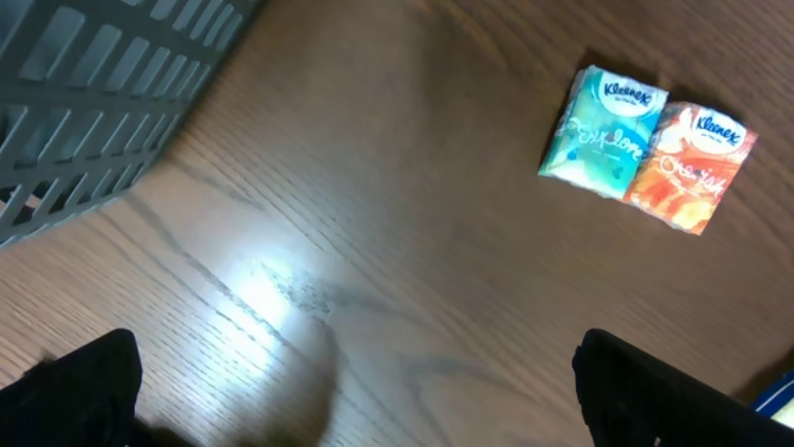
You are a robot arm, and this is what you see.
### Hey, how wide's the teal tissue pack? [mm] Number only.
55

